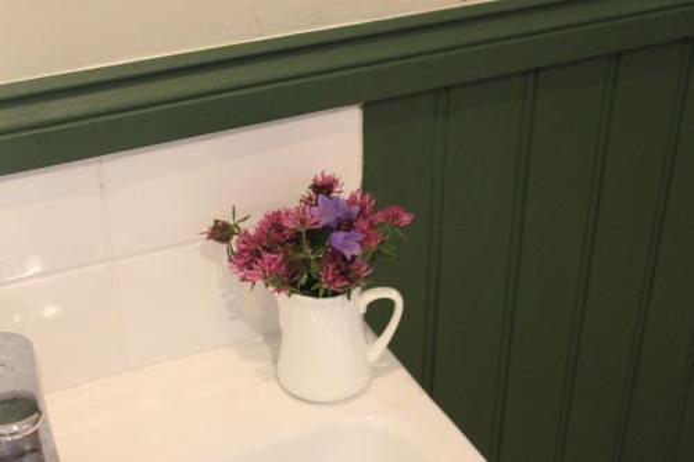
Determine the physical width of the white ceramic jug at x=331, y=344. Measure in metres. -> 0.10 meters
